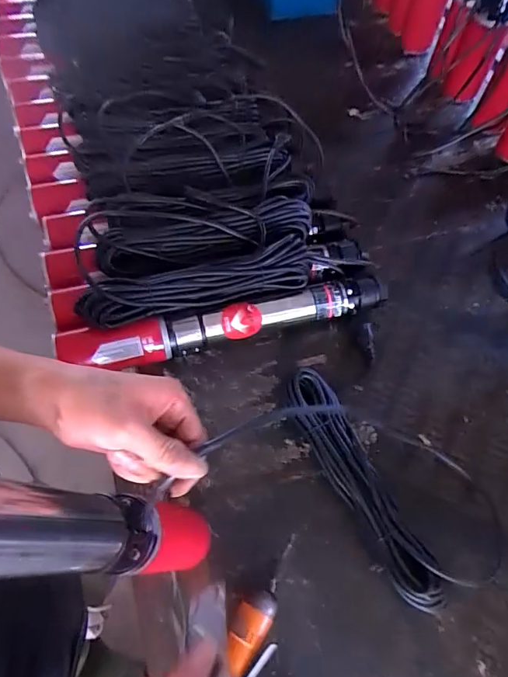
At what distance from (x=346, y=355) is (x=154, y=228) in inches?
14.24

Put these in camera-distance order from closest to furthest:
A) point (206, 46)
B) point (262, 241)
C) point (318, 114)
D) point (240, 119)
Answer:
point (262, 241) → point (240, 119) → point (206, 46) → point (318, 114)

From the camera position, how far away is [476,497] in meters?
0.633

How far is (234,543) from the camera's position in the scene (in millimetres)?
576

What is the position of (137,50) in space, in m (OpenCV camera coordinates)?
(-0.241, -0.583, 0.908)

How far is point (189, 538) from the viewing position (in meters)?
0.522

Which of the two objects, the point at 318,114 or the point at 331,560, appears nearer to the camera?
the point at 331,560

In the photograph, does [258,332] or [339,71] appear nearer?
[258,332]

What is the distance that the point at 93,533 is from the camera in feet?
1.121

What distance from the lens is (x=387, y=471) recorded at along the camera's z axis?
64.8 centimetres

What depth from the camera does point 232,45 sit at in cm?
94.0

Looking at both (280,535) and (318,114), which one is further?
(318,114)

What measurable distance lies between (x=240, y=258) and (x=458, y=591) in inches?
21.46

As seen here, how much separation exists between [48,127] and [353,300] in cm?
67.0

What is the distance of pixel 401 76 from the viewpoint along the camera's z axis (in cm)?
119.8

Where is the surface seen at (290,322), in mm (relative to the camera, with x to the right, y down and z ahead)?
(56, -24, 709)

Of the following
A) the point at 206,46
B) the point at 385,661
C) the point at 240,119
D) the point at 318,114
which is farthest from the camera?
the point at 318,114

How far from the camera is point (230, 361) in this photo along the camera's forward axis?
70.8 centimetres

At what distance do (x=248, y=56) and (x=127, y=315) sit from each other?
2.267ft

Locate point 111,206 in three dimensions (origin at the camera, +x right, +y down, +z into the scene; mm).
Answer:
(-223, -203, 677)

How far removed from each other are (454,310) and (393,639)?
0.525 m

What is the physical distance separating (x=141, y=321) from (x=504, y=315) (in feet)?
2.087

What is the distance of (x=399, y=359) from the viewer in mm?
734
